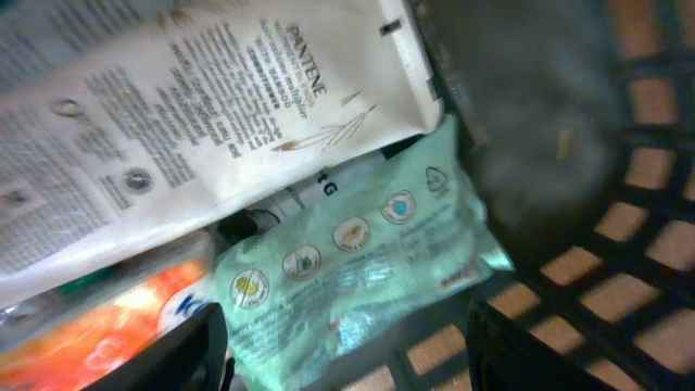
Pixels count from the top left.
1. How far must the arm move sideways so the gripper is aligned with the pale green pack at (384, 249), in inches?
0.5 in to the right
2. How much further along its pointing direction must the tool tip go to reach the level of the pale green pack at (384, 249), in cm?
About 3.2 cm
